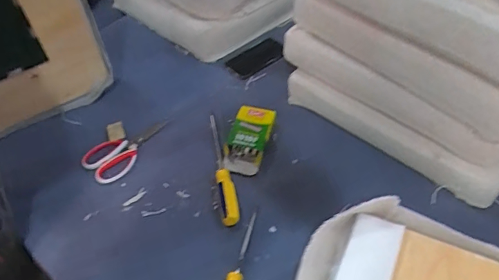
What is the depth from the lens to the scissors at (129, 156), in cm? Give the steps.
Opposite edges: (82, 166), (168, 121)
Real size parallel to the image plane ~ 20.3 cm
Size in pixels = sqrt((168 - 82)**2 + (166 - 121)**2) = 97 px
Focal length ~ 420 px
Depth = focal length * real size / size in pixels = 420 * 20.3 / 97 = 87.9 cm
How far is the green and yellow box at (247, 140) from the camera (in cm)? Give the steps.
Opposite edges: (259, 107), (236, 173)
Real size parallel to the image plane ~ 14.4 cm
Size in pixels = sqrt((259 - 236)**2 + (173 - 107)**2) = 70 px
Depth = focal length * real size / size in pixels = 420 * 14.4 / 70 = 86.4 cm
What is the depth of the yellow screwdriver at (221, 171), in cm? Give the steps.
Opposite edges: (213, 114), (231, 226)
Real size parallel to the image plane ~ 22.7 cm
Size in pixels = sqrt((231 - 213)**2 + (226 - 114)**2) = 113 px
Depth = focal length * real size / size in pixels = 420 * 22.7 / 113 = 84.4 cm
